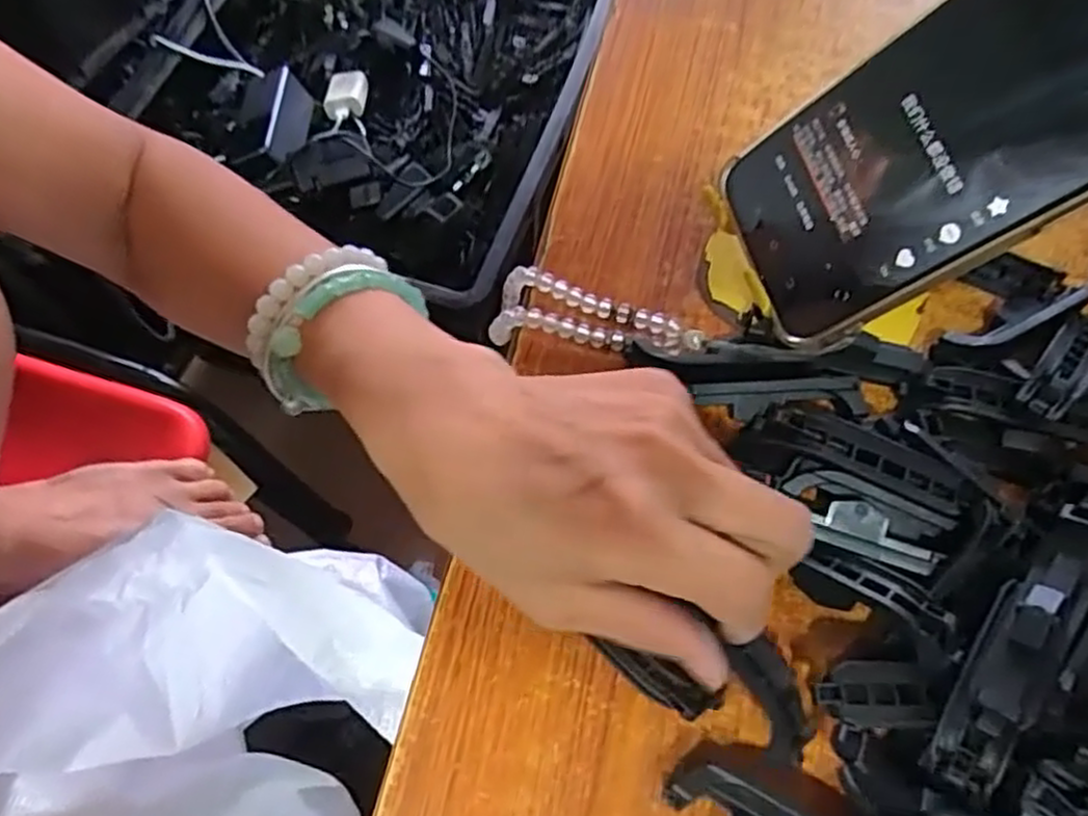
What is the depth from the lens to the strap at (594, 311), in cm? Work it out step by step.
Edges: (489, 327), (707, 341)
Actual size across the line of sight ≈ 8.9 cm
Size in the image = √((707 - 489)² + (341 - 327)²) = 218 px
Focal length ≈ 750 px
Distance = focal length × actual size / size in the image = 750 × 8.9 / 218 = 30.6 cm
